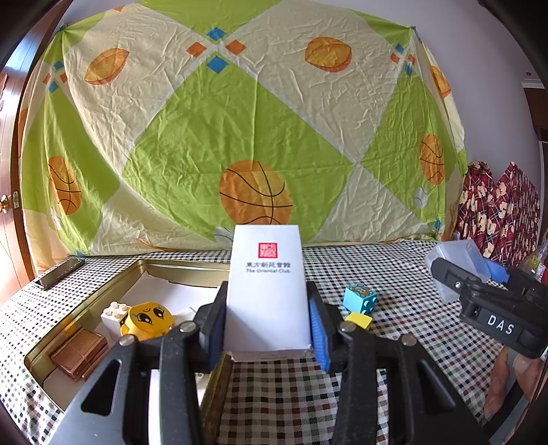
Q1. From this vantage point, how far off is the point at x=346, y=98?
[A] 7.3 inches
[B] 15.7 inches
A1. B

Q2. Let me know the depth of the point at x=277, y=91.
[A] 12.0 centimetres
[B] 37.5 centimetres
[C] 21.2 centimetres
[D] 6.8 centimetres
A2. B

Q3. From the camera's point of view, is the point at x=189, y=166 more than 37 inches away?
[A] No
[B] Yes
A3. A

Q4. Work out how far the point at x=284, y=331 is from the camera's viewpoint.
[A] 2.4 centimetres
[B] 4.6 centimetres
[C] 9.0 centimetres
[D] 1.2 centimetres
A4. C

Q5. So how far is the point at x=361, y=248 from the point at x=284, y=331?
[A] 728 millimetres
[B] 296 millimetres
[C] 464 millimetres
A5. C

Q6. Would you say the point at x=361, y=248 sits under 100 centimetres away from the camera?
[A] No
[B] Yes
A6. B

